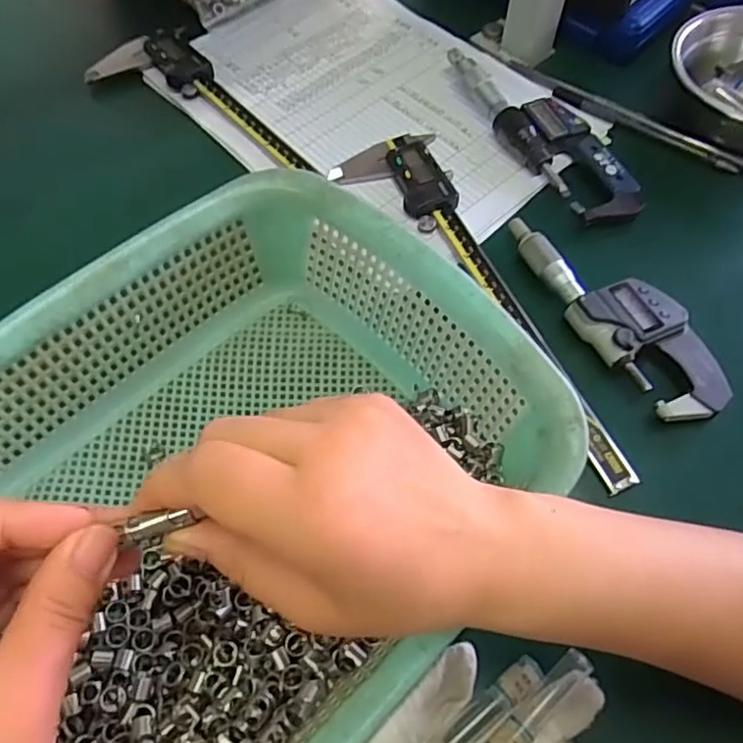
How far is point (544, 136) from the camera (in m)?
0.432
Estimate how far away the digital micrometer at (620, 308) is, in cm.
36.5
